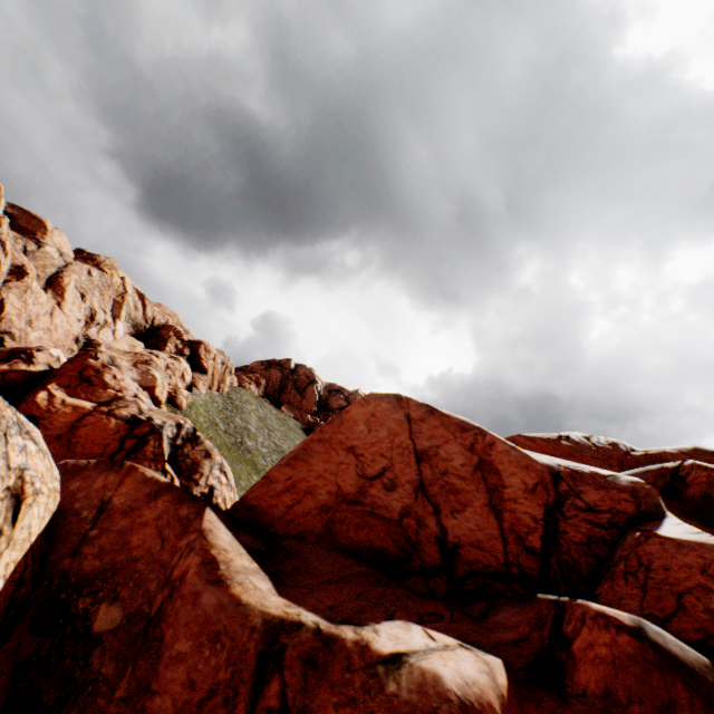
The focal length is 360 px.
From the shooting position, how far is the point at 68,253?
25.2 meters

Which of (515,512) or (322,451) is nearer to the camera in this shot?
(515,512)

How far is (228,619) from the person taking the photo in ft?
28.9

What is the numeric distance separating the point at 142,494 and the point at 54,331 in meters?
17.1

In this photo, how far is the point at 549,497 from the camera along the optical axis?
17.6 m

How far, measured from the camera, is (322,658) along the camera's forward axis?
8.45 m

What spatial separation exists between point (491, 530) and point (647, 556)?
615 cm

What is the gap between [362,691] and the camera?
757 cm

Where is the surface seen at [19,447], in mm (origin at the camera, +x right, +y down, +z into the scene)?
(-9468, 2551, 10016)

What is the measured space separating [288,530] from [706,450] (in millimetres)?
28767

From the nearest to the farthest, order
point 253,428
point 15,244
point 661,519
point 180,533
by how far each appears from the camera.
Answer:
point 180,533 → point 661,519 → point 15,244 → point 253,428

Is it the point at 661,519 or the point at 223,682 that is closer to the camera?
the point at 223,682

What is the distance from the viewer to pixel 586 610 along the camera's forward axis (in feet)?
30.9

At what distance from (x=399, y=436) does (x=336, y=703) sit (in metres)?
14.3

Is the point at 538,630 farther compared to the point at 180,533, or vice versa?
the point at 180,533

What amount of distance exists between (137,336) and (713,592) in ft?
168

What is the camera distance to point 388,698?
7328 mm

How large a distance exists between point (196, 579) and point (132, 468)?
6807mm

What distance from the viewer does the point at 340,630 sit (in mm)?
9000

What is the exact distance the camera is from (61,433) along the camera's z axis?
15.4 metres

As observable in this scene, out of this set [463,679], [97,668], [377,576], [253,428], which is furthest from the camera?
[253,428]

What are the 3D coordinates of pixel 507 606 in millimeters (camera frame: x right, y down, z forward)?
(5021, 8343, 11945)

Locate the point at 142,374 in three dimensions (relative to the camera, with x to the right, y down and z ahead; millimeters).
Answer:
(-19109, 1539, 31766)
